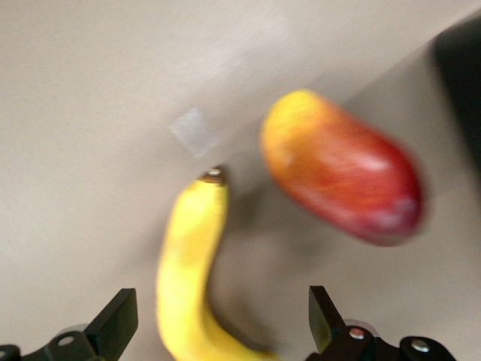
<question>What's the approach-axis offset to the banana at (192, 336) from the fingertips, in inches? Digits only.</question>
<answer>1.7</answer>
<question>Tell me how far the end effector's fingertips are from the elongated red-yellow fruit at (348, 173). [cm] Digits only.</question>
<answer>9.6</answer>
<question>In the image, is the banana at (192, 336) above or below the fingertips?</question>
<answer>below</answer>
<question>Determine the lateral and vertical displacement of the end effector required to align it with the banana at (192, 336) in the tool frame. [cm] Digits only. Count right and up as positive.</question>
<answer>-2.6, -5.4</answer>
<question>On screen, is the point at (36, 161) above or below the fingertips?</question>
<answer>above</answer>
